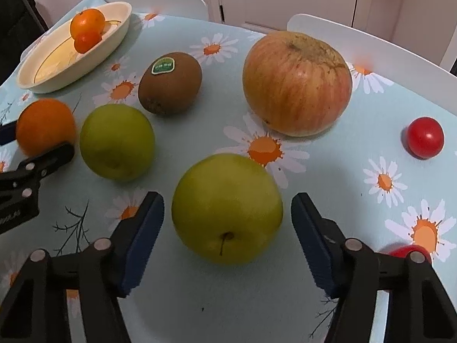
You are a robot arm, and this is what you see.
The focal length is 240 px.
If the goal is to get the small orange at (46, 123) nearer the photo's vertical midline, should I tap its left or right side? Answer: Left
If the small orange at (46, 123) and the kiwi at (170, 85) are sorted by x with reverse=True, which ends up last, the small orange at (46, 123) or the kiwi at (170, 85)? Answer: The small orange
If a depth map placed the small orange at (46, 123) at the distance where the green apple at (226, 203) really is, would the mapped distance for the small orange at (46, 123) be too high or too low? Answer: Too low
Pushing a blind up over this picture from the bottom, which disappears first: the green apple at (226, 203) or the kiwi at (170, 85)? Answer: The green apple
